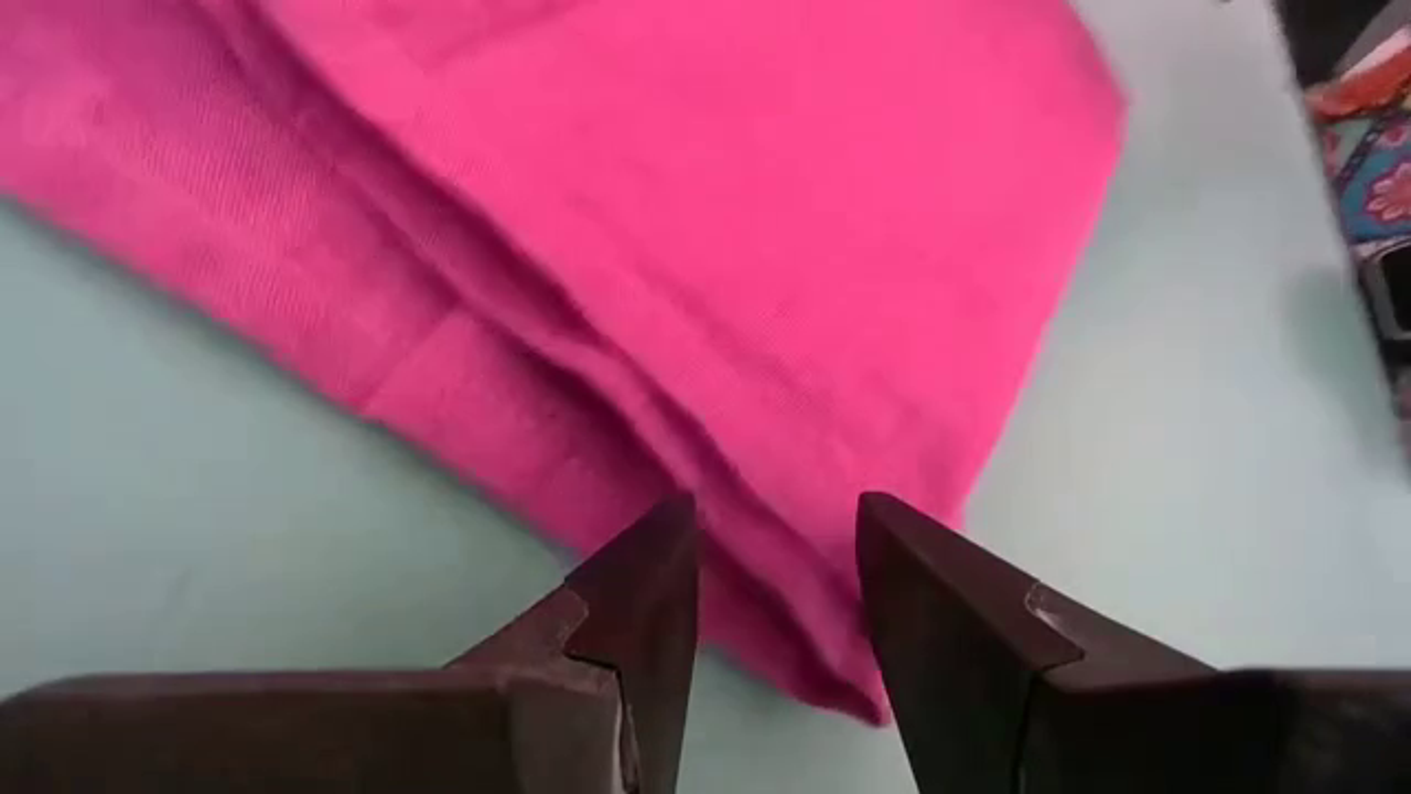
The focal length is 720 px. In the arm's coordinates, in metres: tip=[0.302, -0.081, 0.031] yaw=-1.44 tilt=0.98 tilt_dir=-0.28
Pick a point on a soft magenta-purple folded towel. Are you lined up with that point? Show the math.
Soft magenta-purple folded towel: pixel (728, 287)
Where the gripper would land if lowered straight down: (752, 541)
Offset right in the image ≈ -0.007 m
Offset up in the image ≈ 0.044 m
Image right, in the arm's axes = (cos(yaw), sin(yaw)) = (cos(-1.44), sin(-1.44)) = (0.130, -0.991)
Image up, in the arm's axes = (-sin(yaw), cos(yaw)) = (0.991, 0.130)
Move = offset right * image right + offset up * image up = -0.007 * (0.130, -0.991) + 0.044 * (0.991, 0.130) = (0.043, 0.013) m
Goal = tip + move = (0.302, -0.081) + (0.043, 0.013) = (0.345, -0.068) m
Distance to move = sqrt(0.043^2 + 0.013^2) = 0.045 m
Lined up (within 0.02 m)? 0.045 >= 0.02, so no
